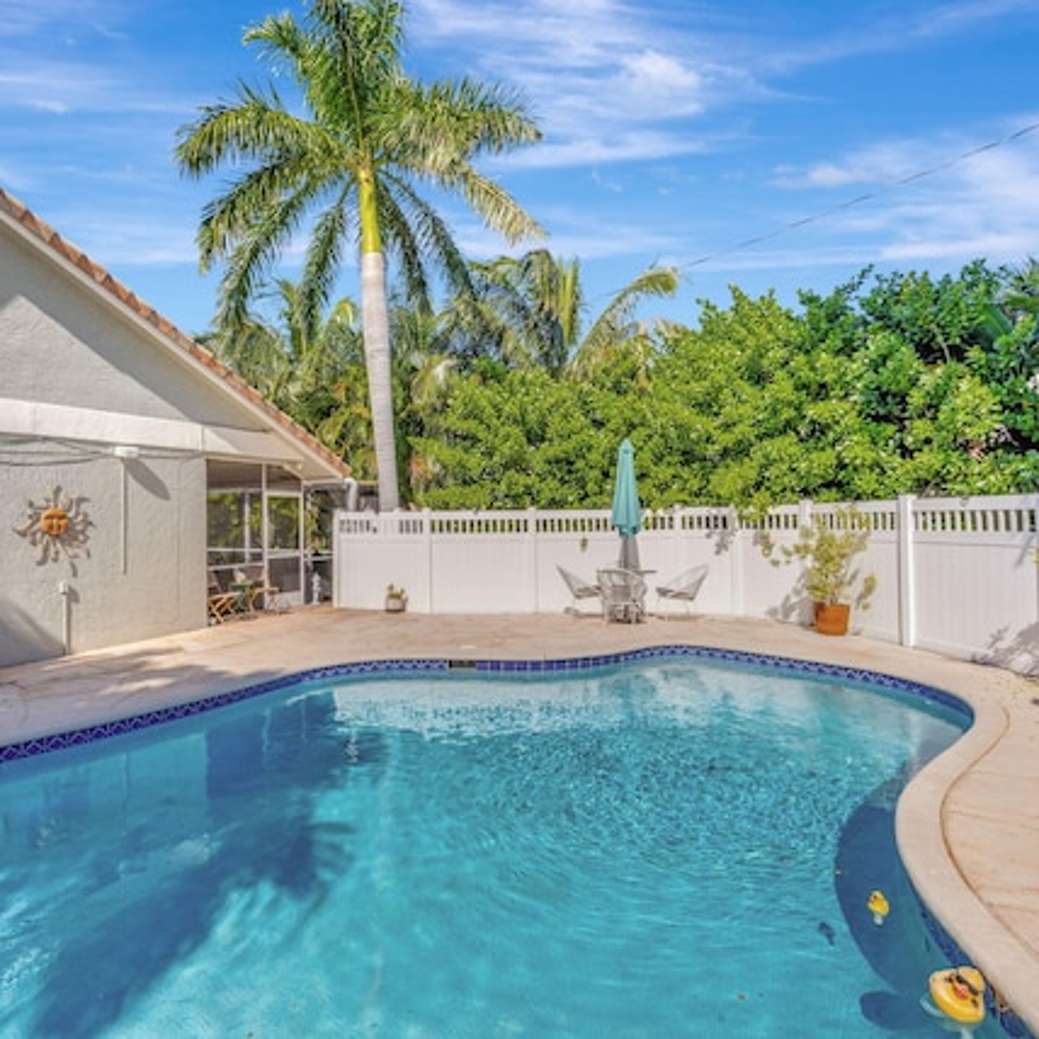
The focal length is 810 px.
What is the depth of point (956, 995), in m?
3.484
